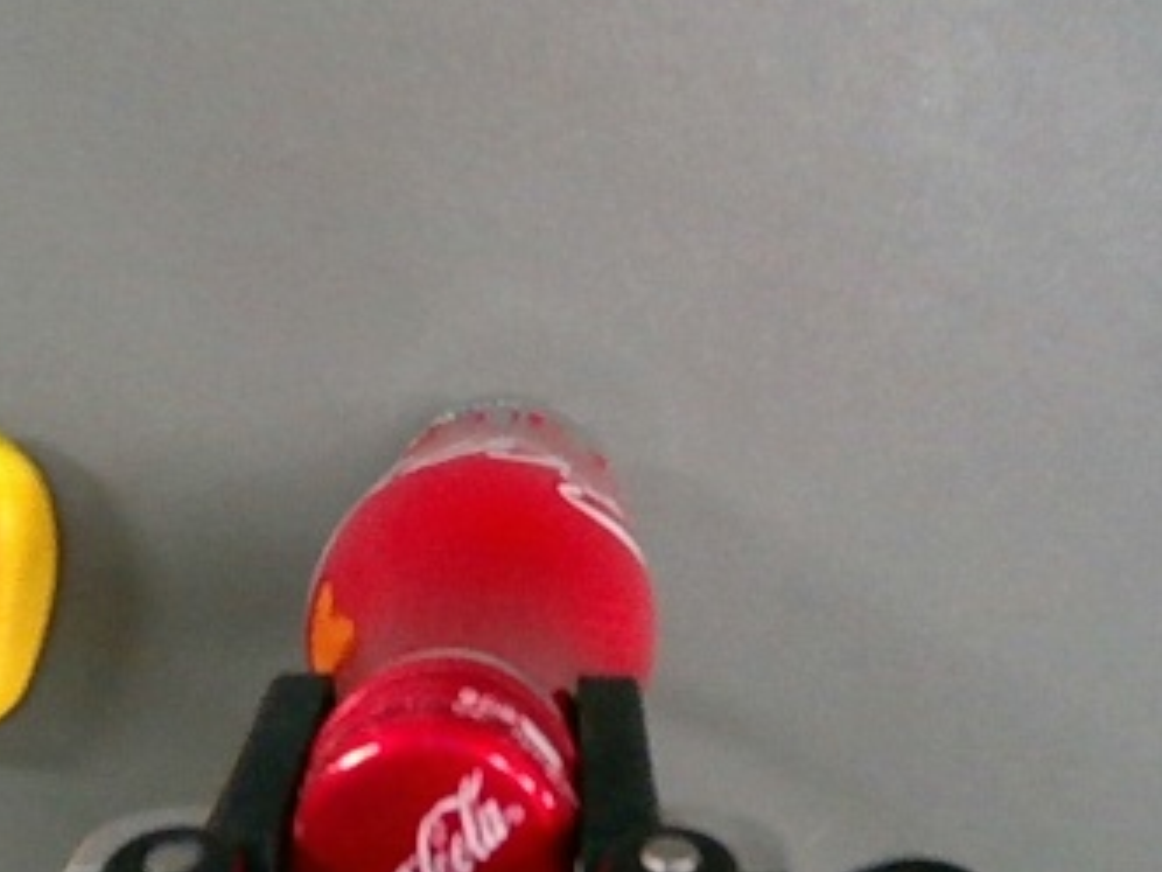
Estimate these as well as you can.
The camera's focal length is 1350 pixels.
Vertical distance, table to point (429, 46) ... 0 in
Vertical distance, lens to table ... 13 in
